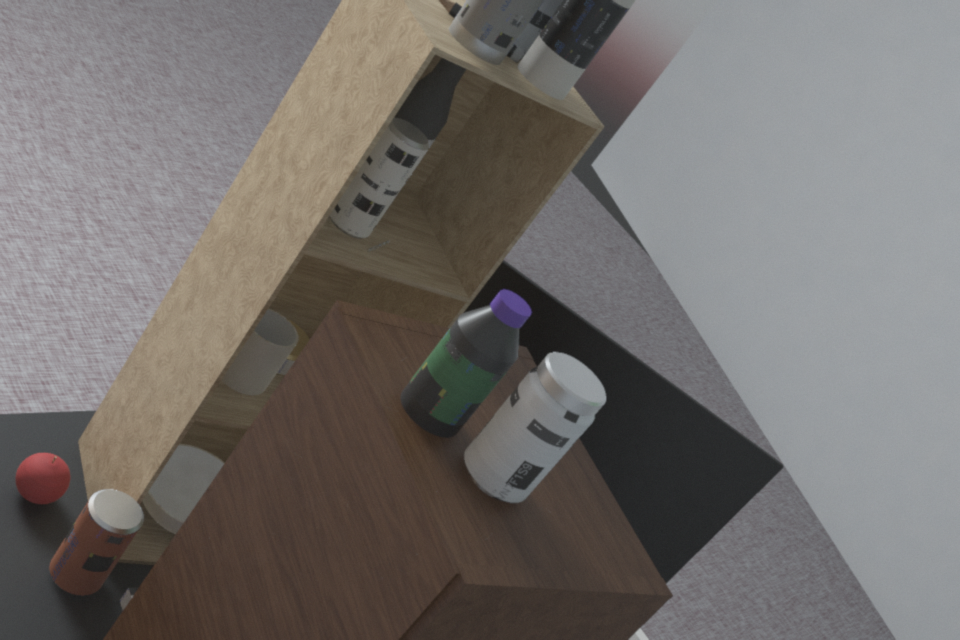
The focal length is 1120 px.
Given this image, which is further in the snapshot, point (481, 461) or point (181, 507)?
point (181, 507)

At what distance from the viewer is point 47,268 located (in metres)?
3.117

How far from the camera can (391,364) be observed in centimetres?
94.9

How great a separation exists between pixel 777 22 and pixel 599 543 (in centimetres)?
561.4

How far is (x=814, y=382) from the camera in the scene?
16.871ft

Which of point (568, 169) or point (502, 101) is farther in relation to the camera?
point (502, 101)

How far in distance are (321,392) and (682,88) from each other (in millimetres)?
5875

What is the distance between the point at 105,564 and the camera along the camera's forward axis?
1298mm

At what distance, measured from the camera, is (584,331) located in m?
1.480

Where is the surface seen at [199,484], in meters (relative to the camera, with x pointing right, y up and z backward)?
(-0.388, -0.228, -1.552)

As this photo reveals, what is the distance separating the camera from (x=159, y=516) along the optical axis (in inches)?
56.24

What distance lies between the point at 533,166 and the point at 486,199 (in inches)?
3.19

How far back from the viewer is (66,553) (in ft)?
4.252

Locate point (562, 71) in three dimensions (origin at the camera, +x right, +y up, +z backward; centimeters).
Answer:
(8.5, 25.5, -115.0)

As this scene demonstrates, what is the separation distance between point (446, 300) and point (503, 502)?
0.480 m

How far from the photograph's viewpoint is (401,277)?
1.243 m

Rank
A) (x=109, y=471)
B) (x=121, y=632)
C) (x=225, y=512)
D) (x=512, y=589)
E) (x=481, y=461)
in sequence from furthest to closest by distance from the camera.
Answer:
(x=109, y=471) → (x=121, y=632) → (x=225, y=512) → (x=481, y=461) → (x=512, y=589)

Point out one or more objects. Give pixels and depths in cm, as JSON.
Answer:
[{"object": "bottle", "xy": [466, 366], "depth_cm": 87.2}]
